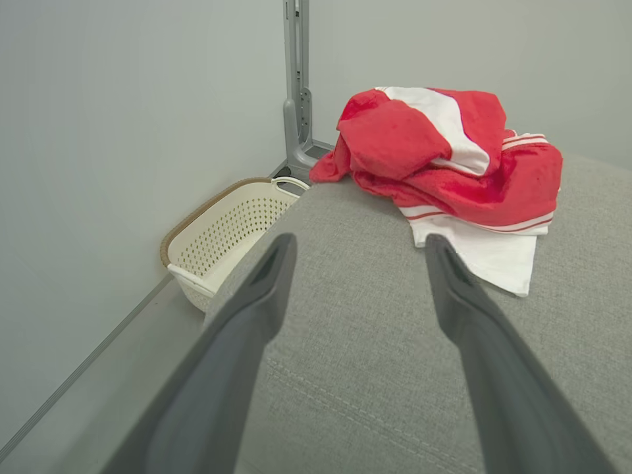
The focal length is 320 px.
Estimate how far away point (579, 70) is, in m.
0.659
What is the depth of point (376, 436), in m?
0.220
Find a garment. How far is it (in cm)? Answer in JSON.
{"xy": [449, 165], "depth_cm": 30.1}
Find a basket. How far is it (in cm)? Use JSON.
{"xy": [226, 224], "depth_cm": 69.7}
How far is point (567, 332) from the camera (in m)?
0.249
